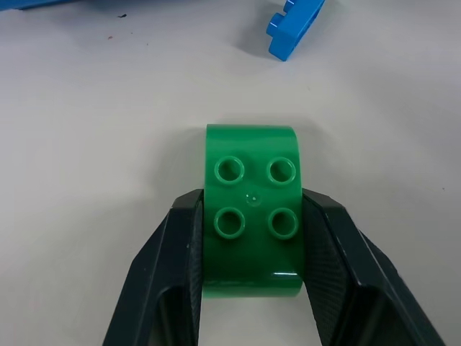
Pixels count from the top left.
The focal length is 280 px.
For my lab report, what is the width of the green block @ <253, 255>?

About 3.1 centimeters

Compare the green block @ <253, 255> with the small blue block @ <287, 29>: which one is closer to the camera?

The green block

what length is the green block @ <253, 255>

About 6.0 centimeters

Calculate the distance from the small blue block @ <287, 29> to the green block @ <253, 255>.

About 9.0 centimeters

